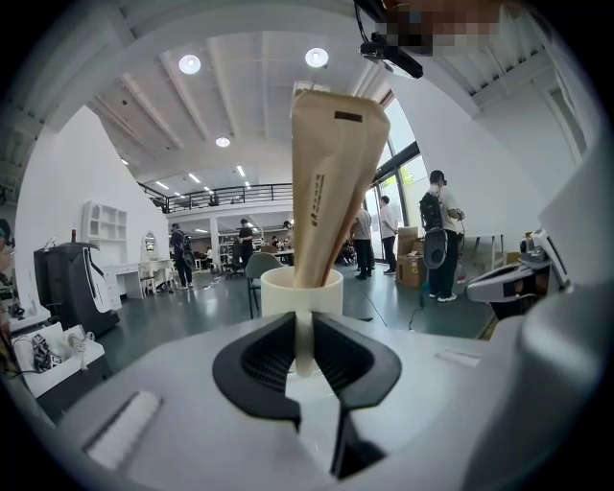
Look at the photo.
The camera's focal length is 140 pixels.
depth order point x=234, y=248 vs point x=204, y=146 - farther: point x=204, y=146
depth order point x=425, y=156 vs point x=284, y=111 - farther: point x=284, y=111
depth order point x=172, y=289 vs point x=217, y=247 - farther: point x=217, y=247
distance from camera to point x=268, y=144: 6.1m
spatial distance point x=217, y=247 to point x=172, y=289: 2.8m
range point x=204, y=146 to point x=234, y=248: 5.6m
estimated 3D distance, point x=425, y=156 to point x=268, y=144: 6.6m
